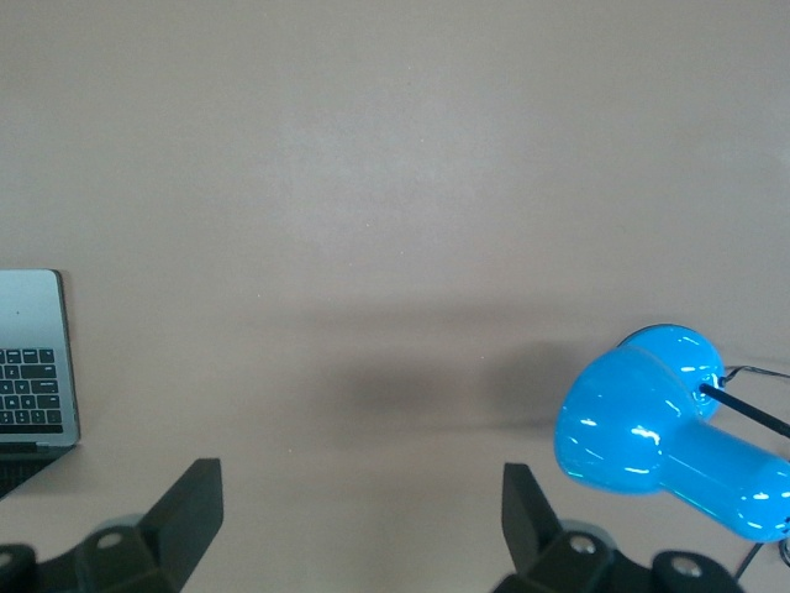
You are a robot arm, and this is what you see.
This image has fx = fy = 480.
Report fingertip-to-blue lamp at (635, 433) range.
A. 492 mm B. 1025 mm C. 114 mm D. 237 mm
D
